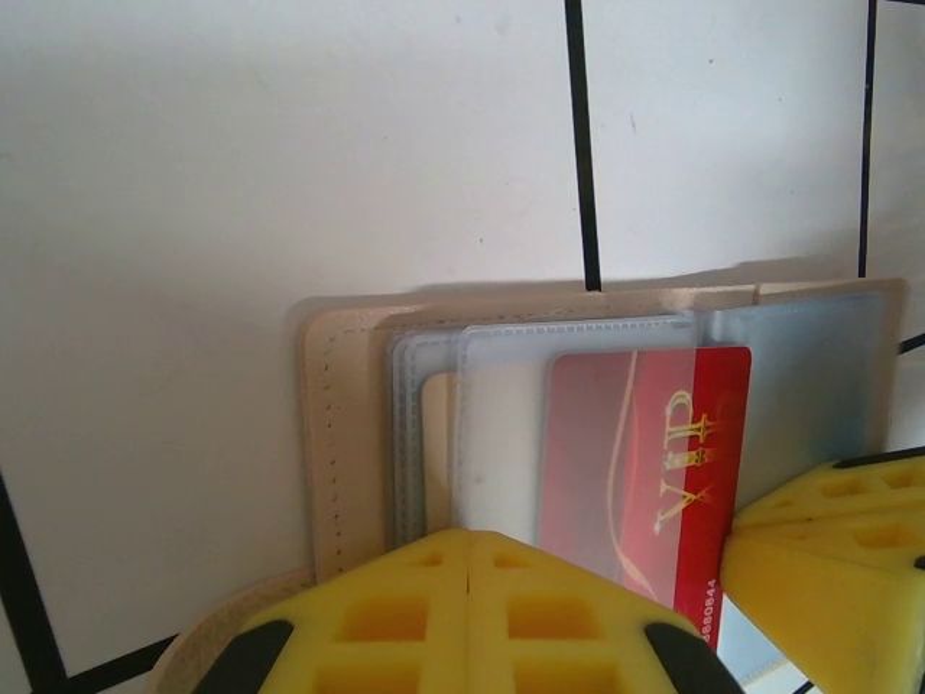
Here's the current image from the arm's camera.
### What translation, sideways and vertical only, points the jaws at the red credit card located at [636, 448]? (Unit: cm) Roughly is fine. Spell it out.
right by three centimetres / up by zero centimetres

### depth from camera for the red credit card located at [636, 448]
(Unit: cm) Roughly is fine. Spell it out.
eleven centimetres

